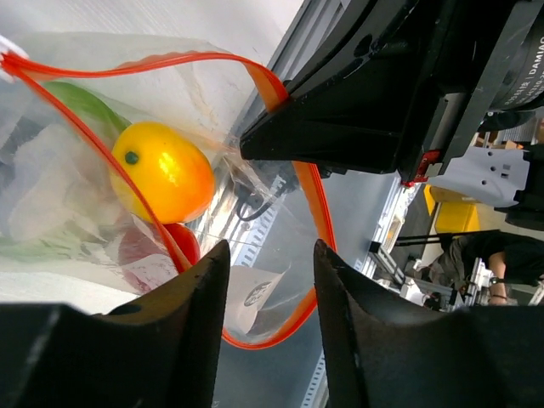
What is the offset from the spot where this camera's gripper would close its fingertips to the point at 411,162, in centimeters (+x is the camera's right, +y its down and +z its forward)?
(6.7, -3.5, 0.6)

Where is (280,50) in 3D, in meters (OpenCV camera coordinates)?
(0.011, -0.226, 0.504)

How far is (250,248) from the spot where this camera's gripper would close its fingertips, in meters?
0.365

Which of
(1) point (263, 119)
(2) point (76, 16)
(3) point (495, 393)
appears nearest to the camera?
(3) point (495, 393)

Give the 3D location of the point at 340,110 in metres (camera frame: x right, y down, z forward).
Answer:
(0.031, -0.041, 0.153)

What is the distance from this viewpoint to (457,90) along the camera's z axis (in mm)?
125

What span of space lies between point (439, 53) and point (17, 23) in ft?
1.035

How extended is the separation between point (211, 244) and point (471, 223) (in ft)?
13.229

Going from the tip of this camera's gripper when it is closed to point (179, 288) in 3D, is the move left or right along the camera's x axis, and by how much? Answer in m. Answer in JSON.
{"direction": "left", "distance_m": 0.024}

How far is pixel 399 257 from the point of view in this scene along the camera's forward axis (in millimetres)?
3033

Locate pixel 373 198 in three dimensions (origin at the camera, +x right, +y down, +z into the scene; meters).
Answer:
(0.245, -0.006, 0.812)

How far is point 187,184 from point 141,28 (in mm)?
228

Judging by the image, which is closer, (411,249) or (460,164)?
(460,164)

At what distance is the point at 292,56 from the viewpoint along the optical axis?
20.69 inches

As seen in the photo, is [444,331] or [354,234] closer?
[444,331]

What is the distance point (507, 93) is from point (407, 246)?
3.254 meters

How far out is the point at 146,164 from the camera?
198 millimetres

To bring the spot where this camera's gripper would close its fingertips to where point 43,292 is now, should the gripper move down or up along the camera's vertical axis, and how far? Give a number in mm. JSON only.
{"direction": "down", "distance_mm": 69}

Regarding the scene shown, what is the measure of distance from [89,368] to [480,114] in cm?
14.9

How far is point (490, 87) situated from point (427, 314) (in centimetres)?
9.8

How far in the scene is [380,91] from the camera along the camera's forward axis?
0.469 feet

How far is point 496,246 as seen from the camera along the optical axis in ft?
6.837

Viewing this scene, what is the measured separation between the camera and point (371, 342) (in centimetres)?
6.3

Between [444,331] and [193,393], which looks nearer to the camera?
[444,331]

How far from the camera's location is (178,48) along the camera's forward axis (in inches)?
14.82

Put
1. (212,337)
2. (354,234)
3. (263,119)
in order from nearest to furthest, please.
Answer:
(212,337)
(263,119)
(354,234)

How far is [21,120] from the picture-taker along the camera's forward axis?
267 mm
